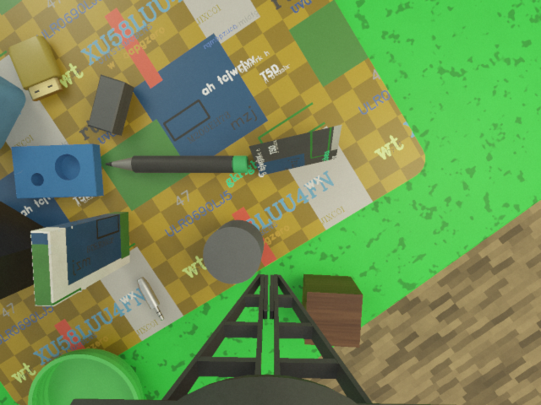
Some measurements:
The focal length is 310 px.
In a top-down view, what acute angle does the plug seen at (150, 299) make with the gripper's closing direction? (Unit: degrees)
62 deg
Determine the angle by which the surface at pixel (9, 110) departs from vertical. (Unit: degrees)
0 deg
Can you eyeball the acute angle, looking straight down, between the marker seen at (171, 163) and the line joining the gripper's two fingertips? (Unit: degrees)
1 deg
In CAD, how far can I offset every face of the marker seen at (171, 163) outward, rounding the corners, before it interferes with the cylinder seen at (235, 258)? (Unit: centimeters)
4 cm
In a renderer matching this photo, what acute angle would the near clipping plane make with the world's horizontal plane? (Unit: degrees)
6 deg
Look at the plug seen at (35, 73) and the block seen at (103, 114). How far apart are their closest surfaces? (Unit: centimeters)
4 cm
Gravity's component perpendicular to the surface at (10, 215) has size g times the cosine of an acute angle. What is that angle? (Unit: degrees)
90 deg
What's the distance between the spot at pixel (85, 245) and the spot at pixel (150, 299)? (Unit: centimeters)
8 cm
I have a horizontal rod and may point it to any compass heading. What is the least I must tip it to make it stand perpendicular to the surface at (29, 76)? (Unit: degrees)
90 deg
